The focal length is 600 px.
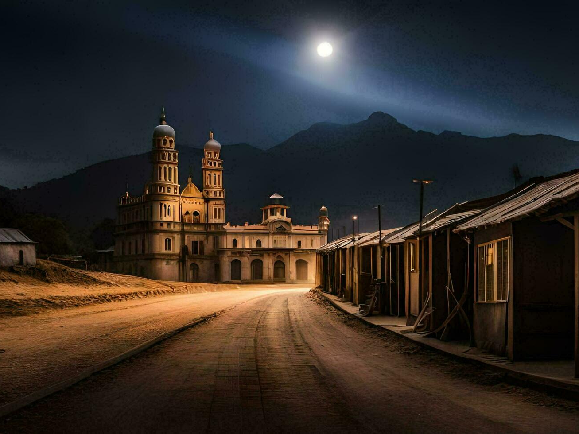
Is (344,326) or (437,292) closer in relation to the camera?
(437,292)

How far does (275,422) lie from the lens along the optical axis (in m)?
7.11

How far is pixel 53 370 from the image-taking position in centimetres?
1106

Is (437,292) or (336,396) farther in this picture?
(437,292)

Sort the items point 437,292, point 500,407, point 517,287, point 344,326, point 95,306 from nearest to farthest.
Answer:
point 500,407, point 517,287, point 437,292, point 344,326, point 95,306

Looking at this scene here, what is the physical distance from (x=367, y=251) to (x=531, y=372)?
62.6 feet

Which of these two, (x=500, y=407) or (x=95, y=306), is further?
(x=95, y=306)

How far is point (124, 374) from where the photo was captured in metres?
10.8

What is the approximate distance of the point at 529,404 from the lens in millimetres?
8322

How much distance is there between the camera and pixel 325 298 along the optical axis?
122 feet

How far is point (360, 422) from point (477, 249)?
8062 millimetres

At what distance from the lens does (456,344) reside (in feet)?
47.4

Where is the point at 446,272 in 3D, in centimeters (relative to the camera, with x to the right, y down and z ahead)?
(418, 148, 1595)

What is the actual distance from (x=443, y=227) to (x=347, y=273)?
1836 cm

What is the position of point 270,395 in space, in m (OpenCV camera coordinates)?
(-0.28, 2.59, 8.73)

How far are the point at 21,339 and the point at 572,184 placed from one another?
14.0 m

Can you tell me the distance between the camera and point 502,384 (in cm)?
980

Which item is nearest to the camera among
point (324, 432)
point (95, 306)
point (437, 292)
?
point (324, 432)

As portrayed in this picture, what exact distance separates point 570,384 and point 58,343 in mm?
11842

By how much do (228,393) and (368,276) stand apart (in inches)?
806

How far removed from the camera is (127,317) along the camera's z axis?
76.8 ft

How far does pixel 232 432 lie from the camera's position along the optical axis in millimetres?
6679

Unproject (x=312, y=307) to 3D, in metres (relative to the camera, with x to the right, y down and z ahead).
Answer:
(1.21, 4.75, 31.67)
